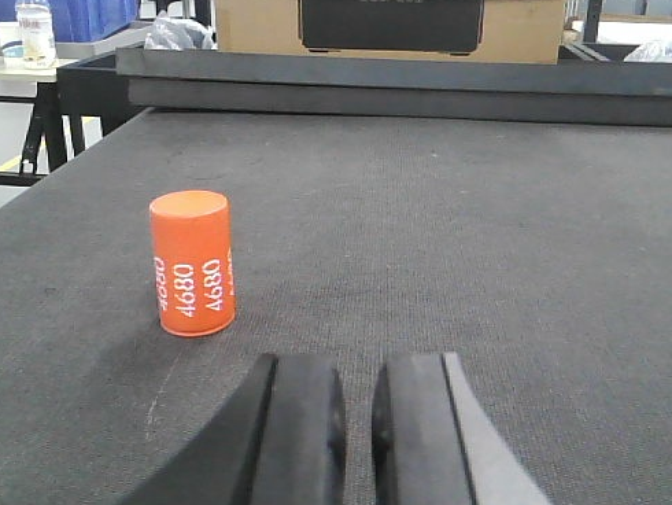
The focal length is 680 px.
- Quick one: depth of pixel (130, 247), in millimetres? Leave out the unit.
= 542
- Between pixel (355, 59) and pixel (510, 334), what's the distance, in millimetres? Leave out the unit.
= 544
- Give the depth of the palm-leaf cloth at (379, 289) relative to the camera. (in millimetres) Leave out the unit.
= Not in this picture.
